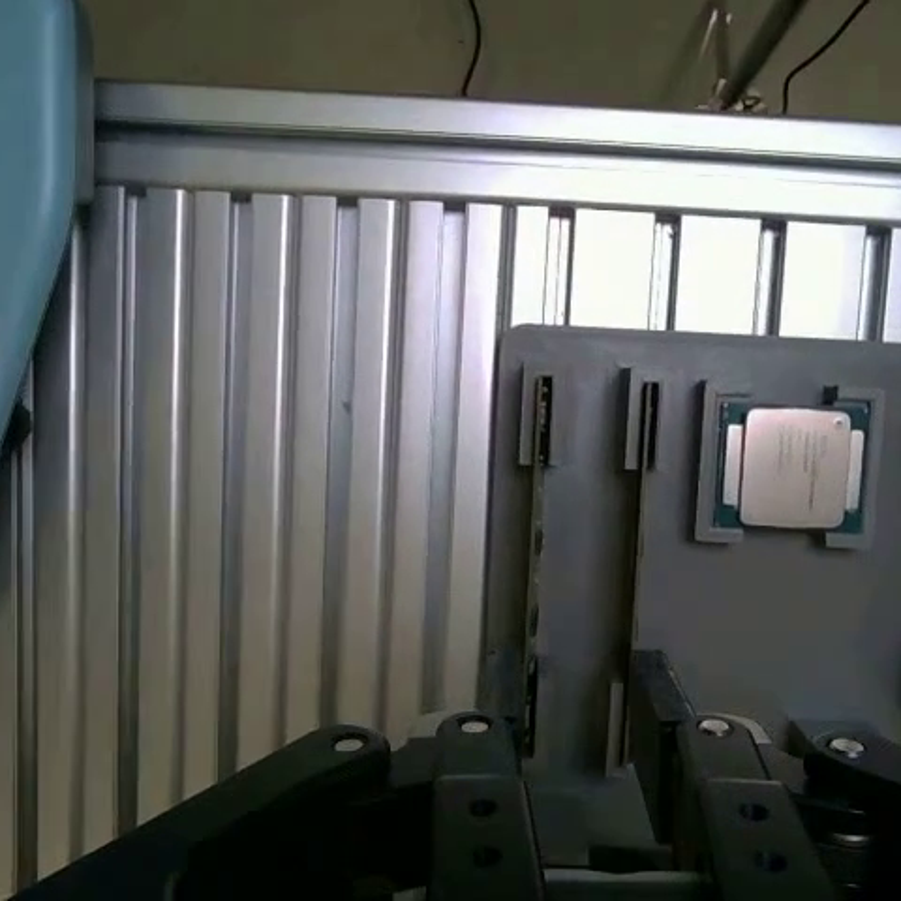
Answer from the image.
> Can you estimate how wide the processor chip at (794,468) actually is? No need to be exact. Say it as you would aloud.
four centimetres
